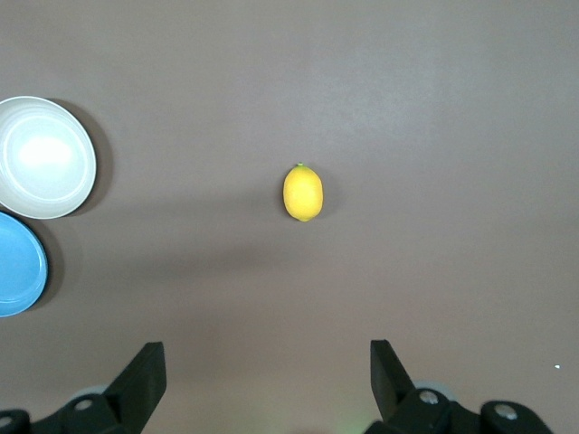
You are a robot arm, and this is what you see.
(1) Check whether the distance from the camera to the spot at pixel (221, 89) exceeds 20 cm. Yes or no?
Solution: yes
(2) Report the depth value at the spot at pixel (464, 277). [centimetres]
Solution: roughly 60.7 cm
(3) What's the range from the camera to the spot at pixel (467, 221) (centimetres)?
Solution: roughly 58.8 cm
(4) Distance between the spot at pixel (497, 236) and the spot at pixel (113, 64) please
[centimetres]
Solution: roughly 69.3 cm
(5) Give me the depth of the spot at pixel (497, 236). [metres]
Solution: roughly 0.592 m
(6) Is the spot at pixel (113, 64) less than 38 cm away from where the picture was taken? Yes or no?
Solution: no
